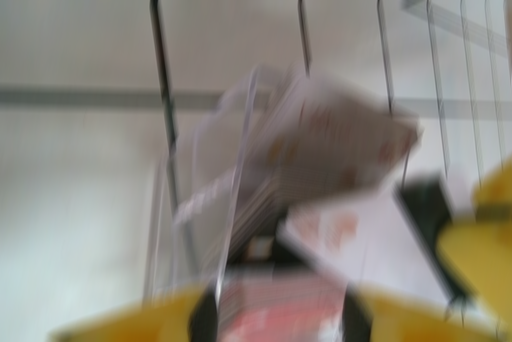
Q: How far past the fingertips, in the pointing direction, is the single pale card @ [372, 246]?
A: 2.5cm
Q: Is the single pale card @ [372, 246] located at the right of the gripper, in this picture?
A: yes
